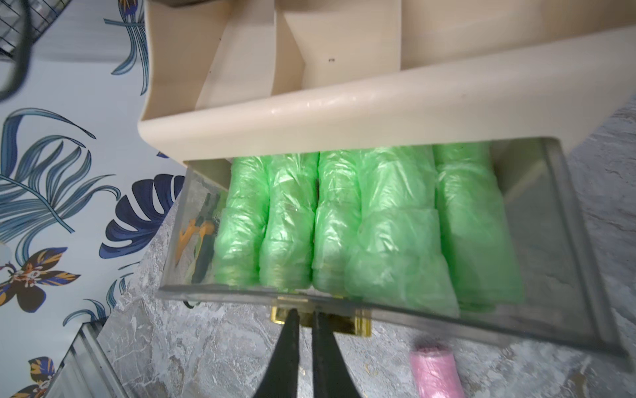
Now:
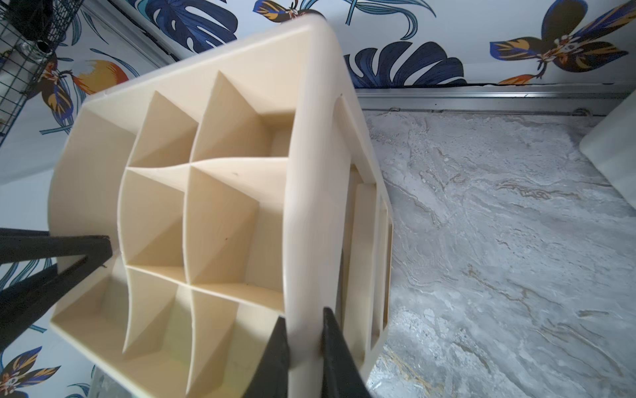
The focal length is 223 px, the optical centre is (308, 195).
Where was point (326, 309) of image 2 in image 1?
moved
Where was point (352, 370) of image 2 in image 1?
on the gripper
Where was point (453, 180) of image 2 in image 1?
hidden
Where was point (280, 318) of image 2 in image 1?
moved
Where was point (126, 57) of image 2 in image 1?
out of view
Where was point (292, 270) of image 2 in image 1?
moved
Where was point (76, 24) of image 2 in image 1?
out of view
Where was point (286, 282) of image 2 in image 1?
moved
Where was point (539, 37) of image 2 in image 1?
out of view
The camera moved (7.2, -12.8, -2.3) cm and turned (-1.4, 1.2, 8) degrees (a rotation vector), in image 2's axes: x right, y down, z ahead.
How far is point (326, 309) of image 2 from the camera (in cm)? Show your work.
Same point in image 1: it moved, so can't triangulate
Depth ≈ 8.9 cm
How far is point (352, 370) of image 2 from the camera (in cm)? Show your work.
Same point in image 1: it moves with the camera, so can't triangulate
Depth ≈ 6.3 cm
